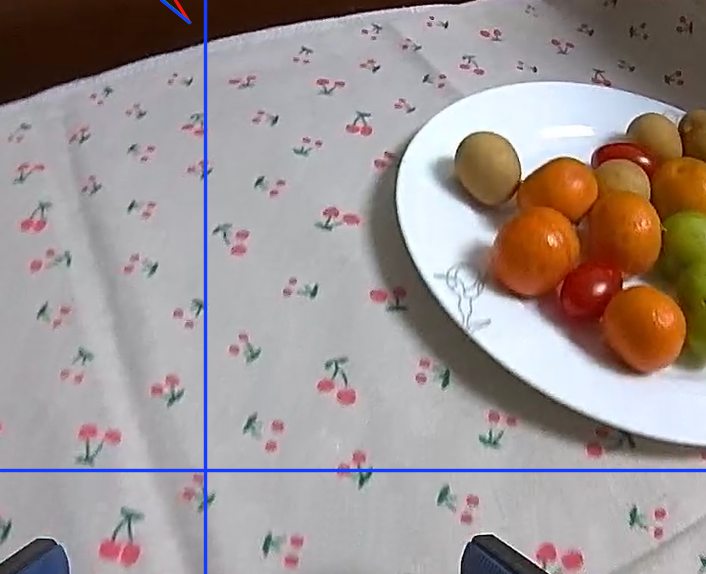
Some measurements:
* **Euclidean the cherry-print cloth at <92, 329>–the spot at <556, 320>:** 6.6 inches.
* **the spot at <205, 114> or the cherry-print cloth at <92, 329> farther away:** The spot at <205, 114>.
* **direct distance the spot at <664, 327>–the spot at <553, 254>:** 1.8 inches.
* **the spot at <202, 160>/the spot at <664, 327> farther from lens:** The spot at <202, 160>.
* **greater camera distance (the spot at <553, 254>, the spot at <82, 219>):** The spot at <82, 219>.
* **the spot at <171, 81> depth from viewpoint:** 14.1 inches.
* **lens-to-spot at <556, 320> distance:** 9.8 inches.
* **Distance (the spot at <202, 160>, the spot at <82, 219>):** 2.4 inches.
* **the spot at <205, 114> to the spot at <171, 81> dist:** 1.5 inches.
